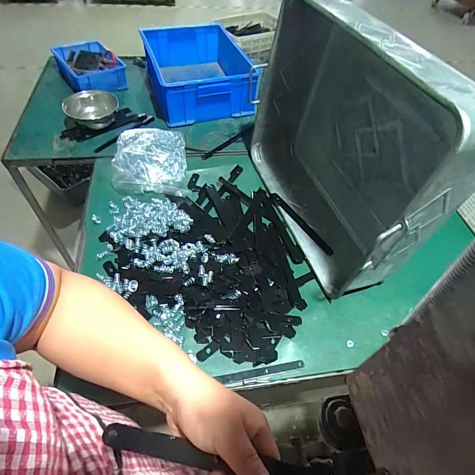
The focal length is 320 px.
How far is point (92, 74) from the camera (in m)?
1.072
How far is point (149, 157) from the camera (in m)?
0.785
